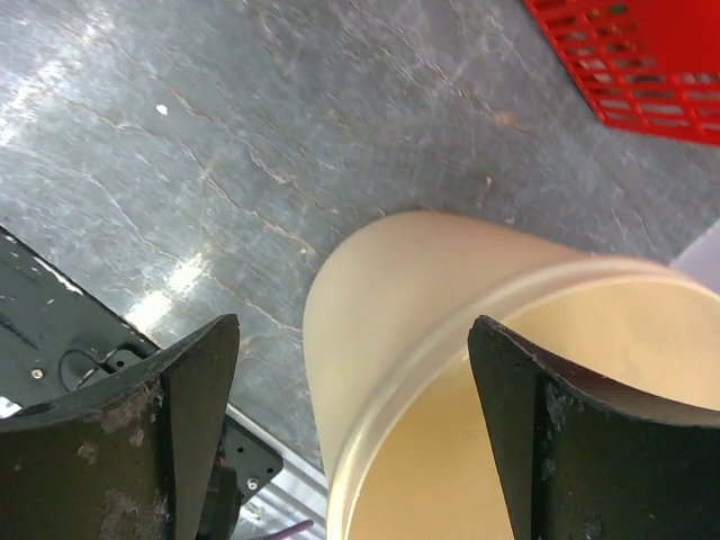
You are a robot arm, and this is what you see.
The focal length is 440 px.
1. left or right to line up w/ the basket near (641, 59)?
Right
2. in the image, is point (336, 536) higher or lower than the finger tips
Lower
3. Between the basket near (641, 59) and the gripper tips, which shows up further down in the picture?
The gripper tips
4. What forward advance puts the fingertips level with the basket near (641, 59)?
22.9 cm
